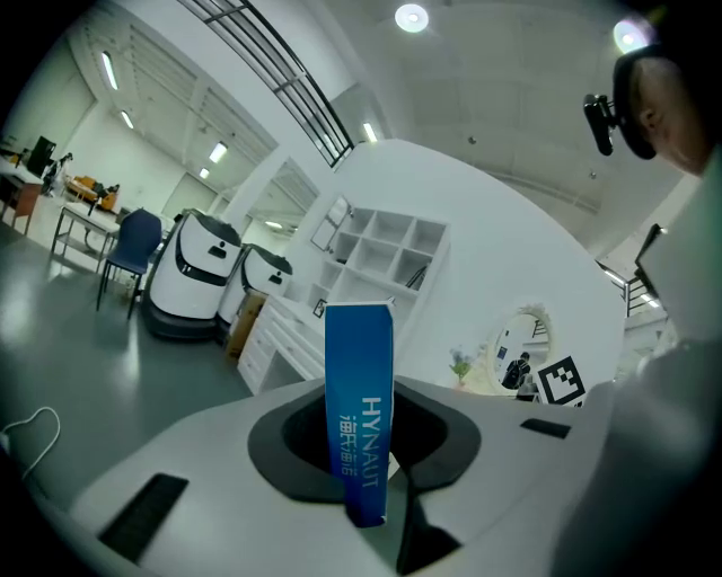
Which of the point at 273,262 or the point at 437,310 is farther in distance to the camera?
the point at 273,262

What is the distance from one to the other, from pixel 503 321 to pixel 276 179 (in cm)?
420.0

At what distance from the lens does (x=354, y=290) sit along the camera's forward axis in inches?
65.53

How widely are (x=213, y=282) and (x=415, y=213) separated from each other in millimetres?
2025

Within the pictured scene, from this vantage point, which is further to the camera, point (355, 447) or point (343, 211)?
point (343, 211)

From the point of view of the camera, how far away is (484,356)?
1.001 meters

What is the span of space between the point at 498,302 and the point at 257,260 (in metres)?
2.154

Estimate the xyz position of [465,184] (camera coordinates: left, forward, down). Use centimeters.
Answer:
(-116.9, 151.0, -116.5)

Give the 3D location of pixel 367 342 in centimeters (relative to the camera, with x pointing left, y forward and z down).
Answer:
(-0.4, 7.8, 2.4)

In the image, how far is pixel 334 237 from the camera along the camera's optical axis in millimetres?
1628

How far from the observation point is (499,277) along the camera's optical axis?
1.134m

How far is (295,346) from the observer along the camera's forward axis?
0.765 meters

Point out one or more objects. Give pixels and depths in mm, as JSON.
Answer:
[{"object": "box", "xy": [359, 417], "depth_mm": 70}]

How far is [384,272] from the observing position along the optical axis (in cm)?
157.8

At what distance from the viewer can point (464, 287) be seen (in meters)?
1.238

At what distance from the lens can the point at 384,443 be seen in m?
0.067

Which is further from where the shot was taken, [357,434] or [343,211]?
[343,211]

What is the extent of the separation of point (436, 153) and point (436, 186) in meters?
0.716
